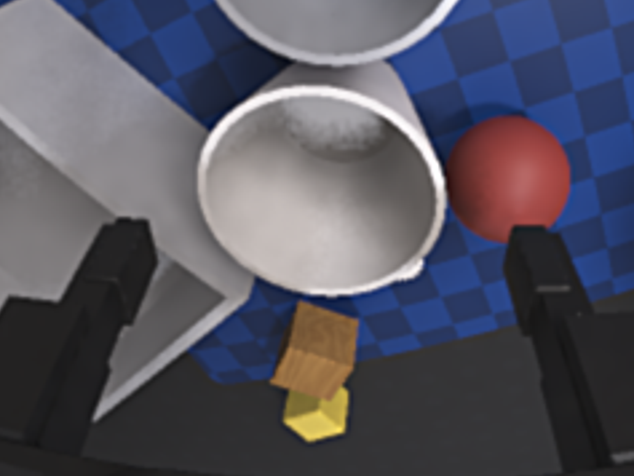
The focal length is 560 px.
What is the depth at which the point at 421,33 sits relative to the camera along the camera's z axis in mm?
148

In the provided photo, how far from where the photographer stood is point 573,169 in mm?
262

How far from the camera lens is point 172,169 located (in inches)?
9.59

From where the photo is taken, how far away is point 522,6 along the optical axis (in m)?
0.22

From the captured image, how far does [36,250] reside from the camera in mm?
350

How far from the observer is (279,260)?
229 mm

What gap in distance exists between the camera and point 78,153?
0.21 metres

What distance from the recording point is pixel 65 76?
0.738 ft
